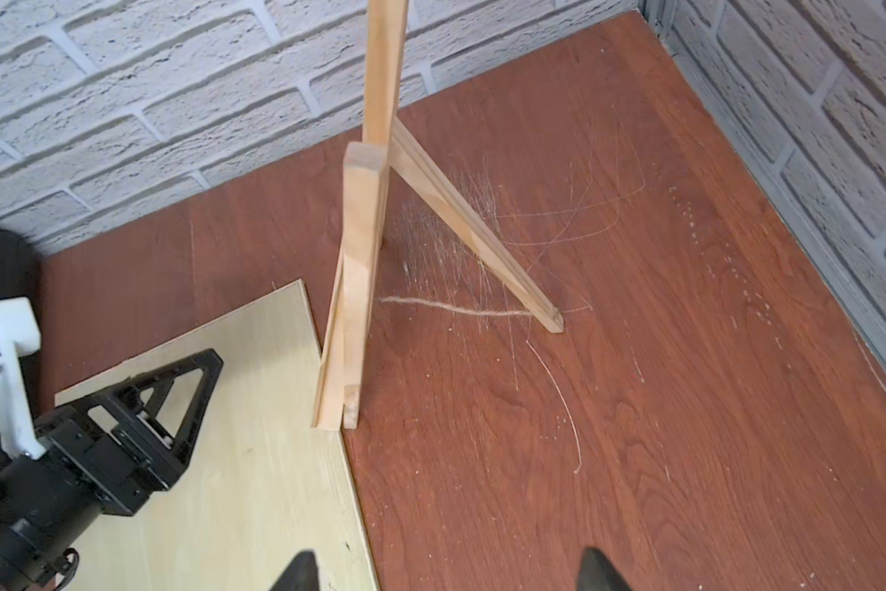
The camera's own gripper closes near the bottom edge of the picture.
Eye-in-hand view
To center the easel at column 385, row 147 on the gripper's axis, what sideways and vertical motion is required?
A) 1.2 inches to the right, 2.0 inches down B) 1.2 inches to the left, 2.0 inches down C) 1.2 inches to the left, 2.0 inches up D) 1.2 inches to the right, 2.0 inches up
C

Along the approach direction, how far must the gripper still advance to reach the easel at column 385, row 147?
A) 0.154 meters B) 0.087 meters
A

